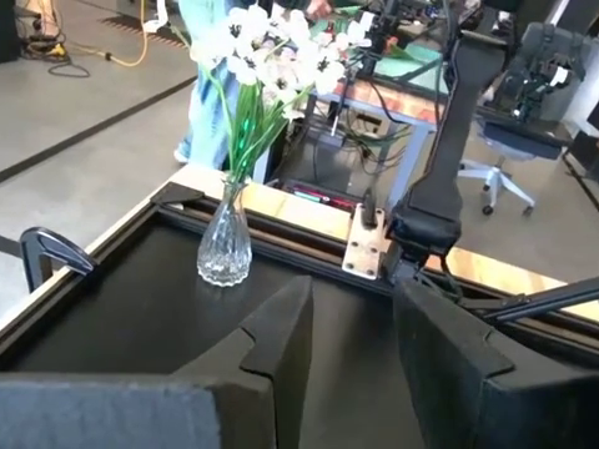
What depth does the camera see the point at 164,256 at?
0.55 m.
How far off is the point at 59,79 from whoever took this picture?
3.09 m.
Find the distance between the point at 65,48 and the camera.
3.60 m.
